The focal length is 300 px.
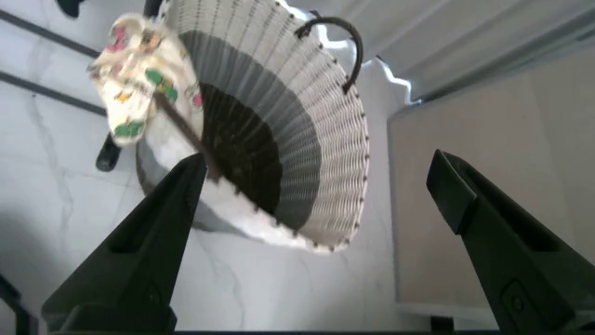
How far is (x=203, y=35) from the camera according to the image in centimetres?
62.7

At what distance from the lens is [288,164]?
770mm

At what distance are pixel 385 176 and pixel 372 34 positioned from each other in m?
0.61

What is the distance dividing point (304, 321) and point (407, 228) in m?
0.53

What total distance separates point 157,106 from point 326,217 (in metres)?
0.36

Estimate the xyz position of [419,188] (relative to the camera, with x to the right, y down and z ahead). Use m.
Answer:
(0.484, 0.081, 1.177)

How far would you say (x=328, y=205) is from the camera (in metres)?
0.60

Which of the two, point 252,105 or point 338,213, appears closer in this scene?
point 338,213

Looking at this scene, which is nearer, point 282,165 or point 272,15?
point 272,15

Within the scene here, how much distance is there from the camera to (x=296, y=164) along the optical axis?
0.74 metres

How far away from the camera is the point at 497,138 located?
1.01 meters

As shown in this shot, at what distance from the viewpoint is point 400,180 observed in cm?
124.5

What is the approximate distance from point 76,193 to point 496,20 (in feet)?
4.82

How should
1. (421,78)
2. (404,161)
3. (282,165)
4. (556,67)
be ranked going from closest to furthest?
(282,165) → (556,67) → (404,161) → (421,78)

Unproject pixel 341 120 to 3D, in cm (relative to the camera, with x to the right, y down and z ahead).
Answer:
(9.3, -9.6, 61.5)

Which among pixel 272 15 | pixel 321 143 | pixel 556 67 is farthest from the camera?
pixel 556 67

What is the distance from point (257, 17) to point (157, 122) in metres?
0.32

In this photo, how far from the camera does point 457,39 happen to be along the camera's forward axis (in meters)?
1.24

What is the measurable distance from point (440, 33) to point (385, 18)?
243mm

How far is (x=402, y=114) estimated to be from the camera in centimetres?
134.2

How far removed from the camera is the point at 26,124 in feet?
2.17

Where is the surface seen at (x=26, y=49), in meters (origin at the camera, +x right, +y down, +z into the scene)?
(-0.628, -0.275, 0.695)

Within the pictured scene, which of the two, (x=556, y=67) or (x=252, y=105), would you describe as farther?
(x=556, y=67)
